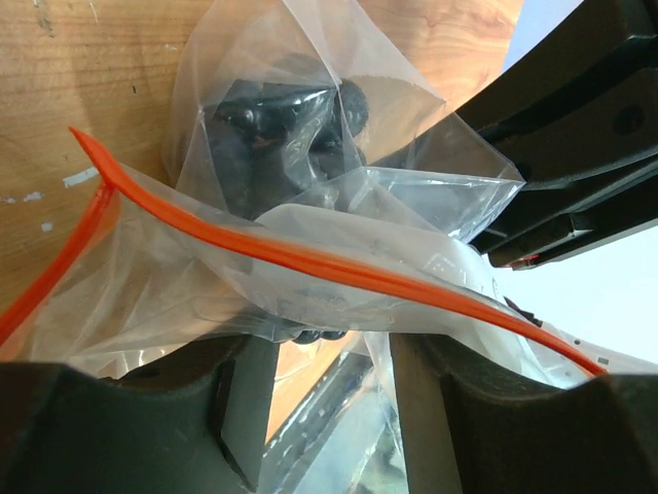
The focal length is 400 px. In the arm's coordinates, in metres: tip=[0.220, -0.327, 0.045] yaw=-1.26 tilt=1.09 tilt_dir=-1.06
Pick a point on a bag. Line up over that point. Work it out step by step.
Bag: at (280, 237)
Where the gripper would land: (249, 265)
Offset right in the image ≈ -0.034 m, after correcting for the viewing angle (in raw pixels, the point is right of the landing spot)
Offset up in the image ≈ 0.055 m
Image right, in the arm's axes = (cos(yaw), sin(yaw)) = (cos(-1.26), sin(-1.26)) = (0.306, -0.952)
Image up, in the arm's axes = (-sin(yaw), cos(yaw)) = (0.952, 0.306)
Move = offset right × image right + offset up × image up = -0.034 × (0.306, -0.952) + 0.055 × (0.952, 0.306) = (0.042, 0.049) m
Target = tip + move = (0.220, -0.327) + (0.042, 0.049) = (0.262, -0.278) m
Distance to move = √(0.042² + 0.049²) = 0.065 m
Lined up already (within 0.02 m)? 0.065 ≥ 0.02, so no
